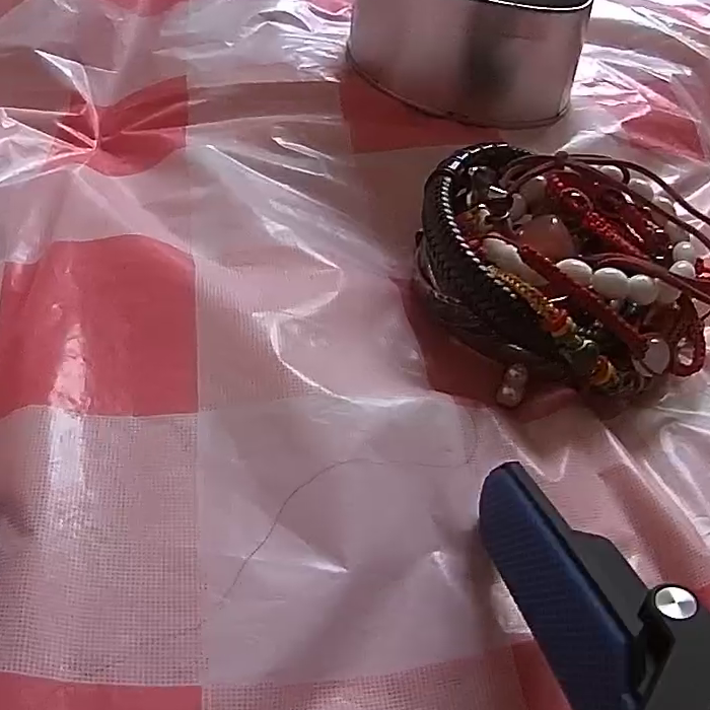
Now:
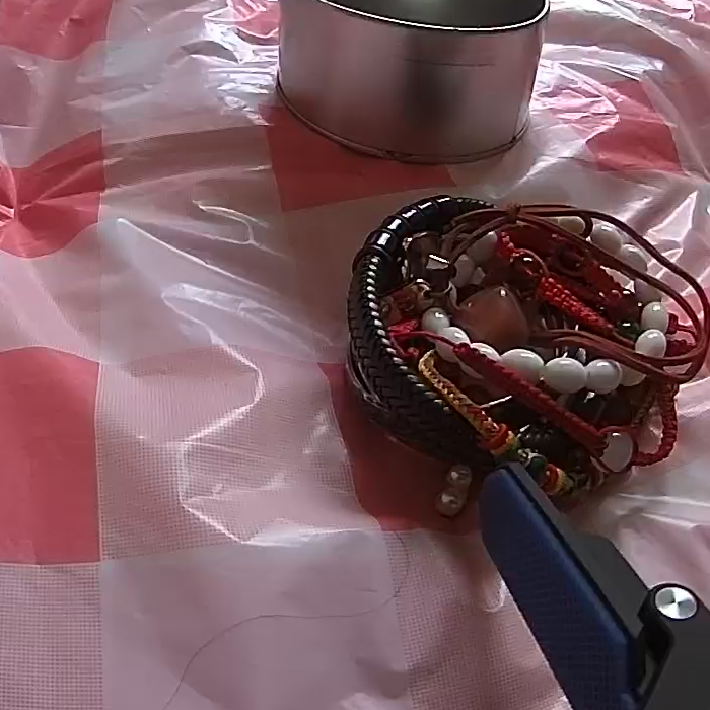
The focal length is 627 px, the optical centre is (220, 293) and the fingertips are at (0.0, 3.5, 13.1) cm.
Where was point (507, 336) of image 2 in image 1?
[560, 253]
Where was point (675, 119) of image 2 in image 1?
[699, 117]
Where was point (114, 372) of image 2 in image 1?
[206, 261]
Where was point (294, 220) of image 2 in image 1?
[364, 160]
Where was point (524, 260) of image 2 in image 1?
[572, 195]
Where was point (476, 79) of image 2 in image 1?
[529, 53]
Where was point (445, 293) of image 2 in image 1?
[503, 219]
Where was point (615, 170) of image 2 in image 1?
[645, 149]
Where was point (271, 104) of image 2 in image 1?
[341, 67]
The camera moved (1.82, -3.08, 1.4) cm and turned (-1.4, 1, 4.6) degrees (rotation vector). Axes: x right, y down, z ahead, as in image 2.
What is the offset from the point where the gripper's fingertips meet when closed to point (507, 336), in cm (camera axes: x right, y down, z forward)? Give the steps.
Match in image 1: (560, 253)
Lens distortion: too large to triangulate
Depth by eye ≈ 13.7 cm
Right of the camera ≈ 6.8 cm
Down from the camera ≈ 1.0 cm
Offset = (right, down, depth) − fingertips = (6.8, 1.0, 13.7) − (0.0, 3.5, 13.1) = (6.8, -2.5, 0.6) cm
Would the fingertips close on that exact spot? no
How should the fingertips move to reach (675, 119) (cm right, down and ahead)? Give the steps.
Match in image 1: (699, 117)
Lens distortion: too large to triangulate
Depth by eye ≈ 20.6 cm
Right of the camera ≈ 19.2 cm
Down from the camera ≈ -7.3 cm
Offset = (right, down, depth) − fingertips = (19.2, -7.3, 20.6) − (0.0, 3.5, 13.1) = (19.2, -10.8, 7.5) cm
Would the fingertips close on that exact spot? no
